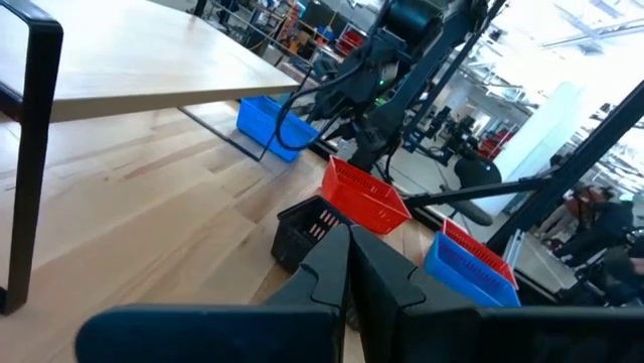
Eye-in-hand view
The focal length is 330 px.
Which is further into the scene, the spot at 208,194 or the spot at 535,281?
=> The spot at 535,281 is more distant.
Could you tell me how far apart the spot at 158,147 and the spot at 169,284 really are? (Unit: centimeters) A rough figure will do.
=> Looks like 22 centimeters.
From this vantage point, how far off is the spot at 382,153? (Unit: centimeters) A rough figure will do.
=> Maybe 71 centimeters.
